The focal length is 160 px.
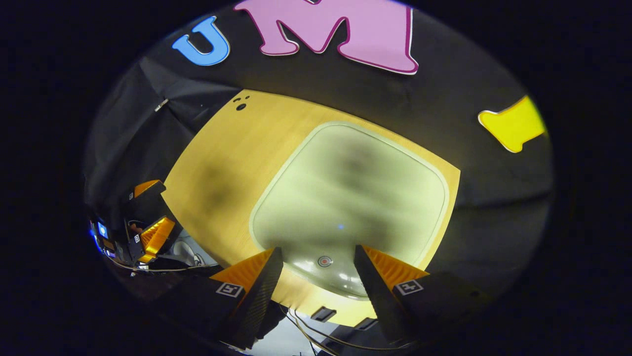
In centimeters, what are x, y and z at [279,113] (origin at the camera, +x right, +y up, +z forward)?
(-15.0, 32.1, 58.5)

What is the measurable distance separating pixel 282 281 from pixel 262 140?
1.765 ft

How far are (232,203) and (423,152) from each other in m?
0.68

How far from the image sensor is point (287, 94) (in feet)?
1.84

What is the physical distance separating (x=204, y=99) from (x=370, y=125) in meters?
0.95

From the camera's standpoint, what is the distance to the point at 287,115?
22.70 inches

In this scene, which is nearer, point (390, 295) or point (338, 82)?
point (390, 295)

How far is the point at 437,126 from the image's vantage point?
0.28m

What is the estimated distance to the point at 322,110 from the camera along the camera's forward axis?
567 mm

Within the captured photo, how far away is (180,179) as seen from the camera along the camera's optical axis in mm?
535

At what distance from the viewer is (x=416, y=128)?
0.36 m

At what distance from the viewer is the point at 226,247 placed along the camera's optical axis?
0.42m

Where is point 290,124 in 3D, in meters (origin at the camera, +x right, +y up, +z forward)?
(-0.097, 0.251, 0.559)

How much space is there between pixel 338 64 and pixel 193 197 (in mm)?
692

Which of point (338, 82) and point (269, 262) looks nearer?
point (269, 262)

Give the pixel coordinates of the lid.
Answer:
[350,188]

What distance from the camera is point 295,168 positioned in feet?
0.63

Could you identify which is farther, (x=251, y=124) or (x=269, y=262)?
(x=251, y=124)
